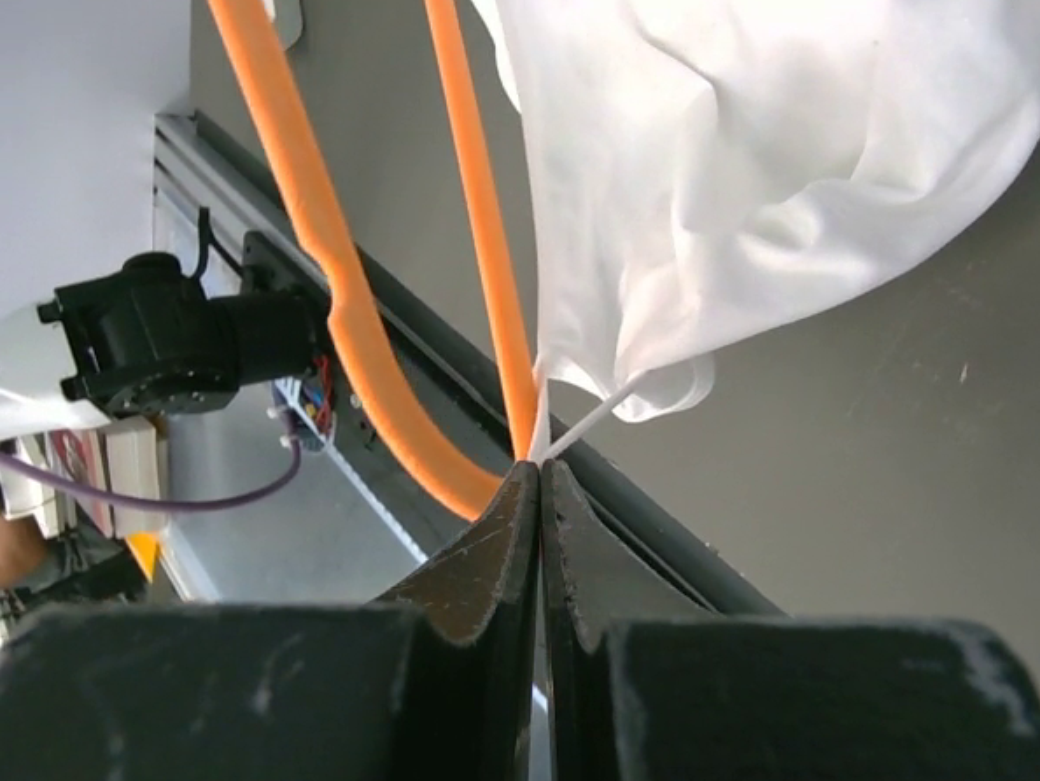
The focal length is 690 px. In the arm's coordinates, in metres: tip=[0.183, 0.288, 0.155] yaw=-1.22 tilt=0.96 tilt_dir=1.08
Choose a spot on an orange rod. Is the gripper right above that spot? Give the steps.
Orange rod: pixel (428, 456)
Going straight down, the gripper lands at: (813, 373)
Offset right in the image ≈ -0.027 m
Offset up in the image ≈ -0.001 m
Image right, in the arm's axes = (cos(yaw), sin(yaw)) = (cos(-1.22), sin(-1.22)) = (0.344, -0.939)
Image up, in the arm's axes = (-sin(yaw), cos(yaw)) = (0.939, 0.344)
Move = offset right × image right + offset up × image up = -0.027 × (0.344, -0.939) + (-0.001) × (0.939, 0.344) = (-0.010, 0.025) m
Target = tip + move = (0.183, 0.288) + (-0.010, 0.025) = (0.173, 0.313) m
Distance to move = √((-0.010)² + 0.025²) = 0.027 m
Lined up (within 0.02 m)? 0.027 ≥ 0.02, so no
